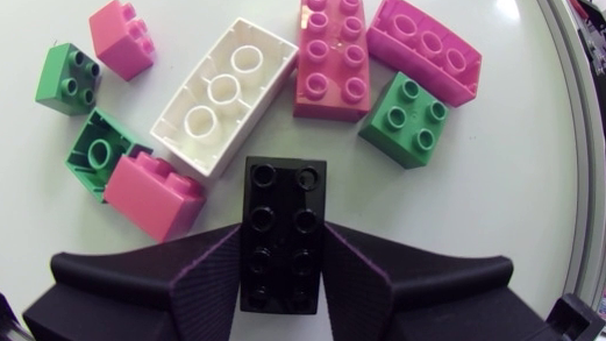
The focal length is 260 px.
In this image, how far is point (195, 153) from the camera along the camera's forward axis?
9.6 cm

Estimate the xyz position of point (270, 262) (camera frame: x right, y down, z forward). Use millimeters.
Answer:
(-12, 35, 96)

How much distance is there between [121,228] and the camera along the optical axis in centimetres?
10.7

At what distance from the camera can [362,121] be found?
12.4 centimetres

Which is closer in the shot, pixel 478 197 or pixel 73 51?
pixel 73 51

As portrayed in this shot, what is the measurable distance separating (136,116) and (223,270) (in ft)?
0.30

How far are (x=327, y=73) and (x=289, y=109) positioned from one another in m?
0.03

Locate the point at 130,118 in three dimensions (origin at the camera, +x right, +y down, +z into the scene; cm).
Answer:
(-8.7, -2.6, 11.2)

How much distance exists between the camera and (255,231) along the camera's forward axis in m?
0.10

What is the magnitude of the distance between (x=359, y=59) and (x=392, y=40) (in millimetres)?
20

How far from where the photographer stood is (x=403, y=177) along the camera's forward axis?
124 millimetres

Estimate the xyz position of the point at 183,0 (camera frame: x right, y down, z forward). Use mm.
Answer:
(-68, -100, 120)

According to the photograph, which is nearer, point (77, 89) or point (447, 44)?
point (77, 89)

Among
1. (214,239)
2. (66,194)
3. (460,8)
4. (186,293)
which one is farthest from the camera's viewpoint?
(460,8)

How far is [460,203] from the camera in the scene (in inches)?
4.98

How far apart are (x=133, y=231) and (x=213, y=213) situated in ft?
0.14

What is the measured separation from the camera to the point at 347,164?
0.12 m

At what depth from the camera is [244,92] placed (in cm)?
10.2

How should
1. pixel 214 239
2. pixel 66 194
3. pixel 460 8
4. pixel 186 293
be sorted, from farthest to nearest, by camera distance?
pixel 460 8 → pixel 66 194 → pixel 214 239 → pixel 186 293

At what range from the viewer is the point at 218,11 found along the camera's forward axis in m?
0.12

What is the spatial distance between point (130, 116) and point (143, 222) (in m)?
0.06
